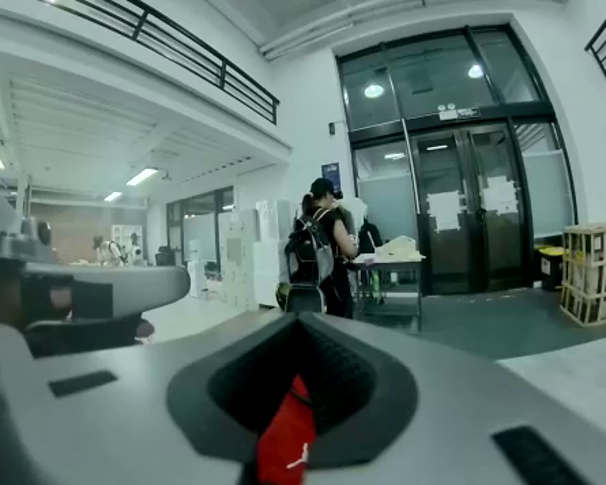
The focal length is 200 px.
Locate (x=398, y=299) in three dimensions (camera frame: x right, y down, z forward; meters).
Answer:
(1.279, 0.784, 2.652)

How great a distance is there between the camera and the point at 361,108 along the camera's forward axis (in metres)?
2.98

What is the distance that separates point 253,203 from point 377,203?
86.17 inches

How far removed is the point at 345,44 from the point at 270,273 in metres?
4.20

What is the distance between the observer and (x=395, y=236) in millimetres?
2940

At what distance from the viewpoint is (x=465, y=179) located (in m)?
2.39

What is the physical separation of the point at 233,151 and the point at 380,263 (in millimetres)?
2933

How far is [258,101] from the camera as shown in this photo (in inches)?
115.38

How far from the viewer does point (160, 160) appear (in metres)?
3.05

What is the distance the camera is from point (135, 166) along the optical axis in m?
2.92

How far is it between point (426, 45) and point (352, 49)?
138.3 cm

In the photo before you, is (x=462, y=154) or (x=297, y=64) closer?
(x=462, y=154)

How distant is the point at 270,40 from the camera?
287.5cm

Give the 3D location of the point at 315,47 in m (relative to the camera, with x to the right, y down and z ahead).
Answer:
(0.259, -3.683, 2.880)

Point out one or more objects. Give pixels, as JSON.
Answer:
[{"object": "red backpack", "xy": [288, 444]}]

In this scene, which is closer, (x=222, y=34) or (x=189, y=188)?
(x=222, y=34)

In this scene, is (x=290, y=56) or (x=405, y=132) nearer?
(x=405, y=132)

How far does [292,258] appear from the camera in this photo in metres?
1.41
